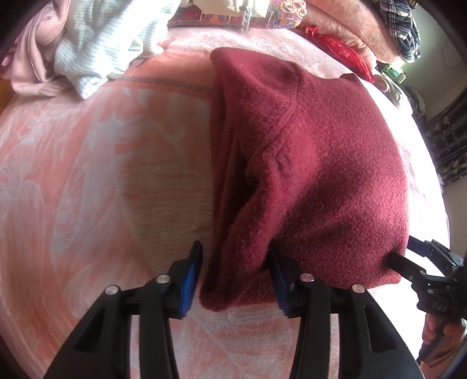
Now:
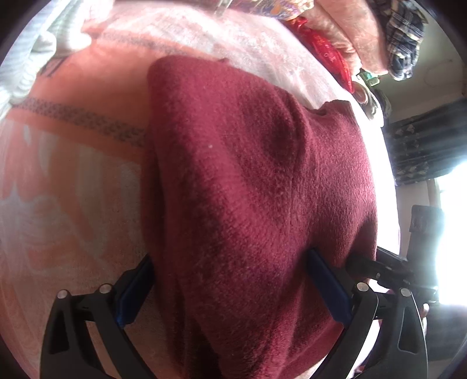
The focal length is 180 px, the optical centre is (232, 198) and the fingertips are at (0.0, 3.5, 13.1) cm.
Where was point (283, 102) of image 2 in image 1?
[288, 64]
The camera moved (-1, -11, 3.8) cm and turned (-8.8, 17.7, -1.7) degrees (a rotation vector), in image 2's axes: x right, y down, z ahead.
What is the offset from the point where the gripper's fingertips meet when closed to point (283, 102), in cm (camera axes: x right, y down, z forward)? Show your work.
In image 1: (288, 64)
Lens distortion: too large to triangulate
Estimated depth ≈ 11.1 cm
Right of the camera ≈ 3.6 cm
Down from the camera ≈ -6.9 cm
Offset = (right, down, depth) − fingertips = (3.6, -6.9, 11.1) − (0.0, 3.5, 13.1) = (3.6, -10.4, -2.0) cm
Would closing now pinch that exact spot? no
